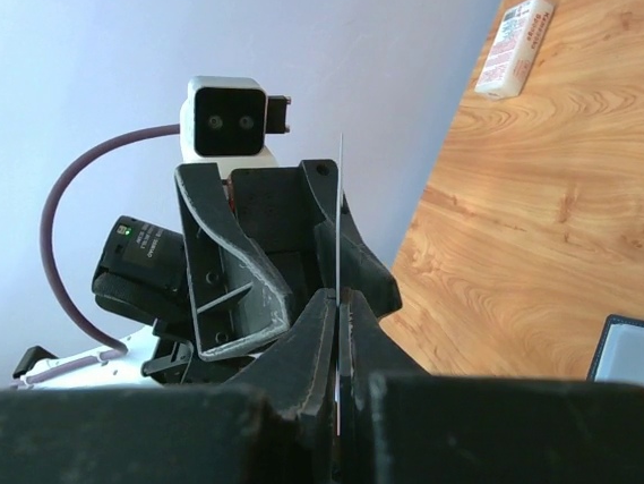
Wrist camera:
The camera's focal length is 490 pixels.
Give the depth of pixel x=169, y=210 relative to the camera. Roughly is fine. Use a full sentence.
Relative to the camera, pixel x=169, y=210 sits at a depth of 74 centimetres.
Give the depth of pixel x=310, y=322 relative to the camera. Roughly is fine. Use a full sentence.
Relative to the camera, pixel x=310, y=322 sits at a depth of 11 centimetres.
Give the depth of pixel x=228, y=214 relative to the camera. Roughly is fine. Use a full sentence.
Relative to the camera, pixel x=228, y=214 sits at a depth of 23 centimetres.
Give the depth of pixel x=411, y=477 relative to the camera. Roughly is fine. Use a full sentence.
Relative to the camera, pixel x=411, y=477 sits at a depth of 3 centimetres.
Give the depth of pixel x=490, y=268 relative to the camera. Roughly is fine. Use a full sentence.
Relative to the camera, pixel x=490, y=268 sits at a depth of 51 centimetres.
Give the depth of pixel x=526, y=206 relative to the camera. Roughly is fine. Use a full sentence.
Relative to the camera, pixel x=526, y=206 sits at a depth of 48 centimetres.
